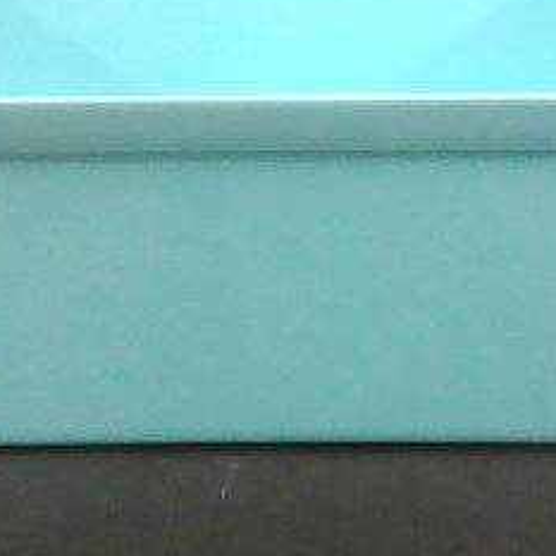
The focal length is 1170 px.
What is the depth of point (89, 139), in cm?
26.9
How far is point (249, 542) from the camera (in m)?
0.281
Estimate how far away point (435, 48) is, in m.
0.497
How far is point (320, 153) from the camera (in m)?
0.273
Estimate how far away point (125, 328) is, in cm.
29.4
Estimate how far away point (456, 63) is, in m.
0.498
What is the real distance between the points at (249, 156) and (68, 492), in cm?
10.0
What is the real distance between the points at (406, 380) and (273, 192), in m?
0.062
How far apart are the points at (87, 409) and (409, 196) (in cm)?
10.1
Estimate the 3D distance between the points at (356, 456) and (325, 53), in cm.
23.3
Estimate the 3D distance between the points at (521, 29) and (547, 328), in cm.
22.9
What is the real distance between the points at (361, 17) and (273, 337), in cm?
23.1
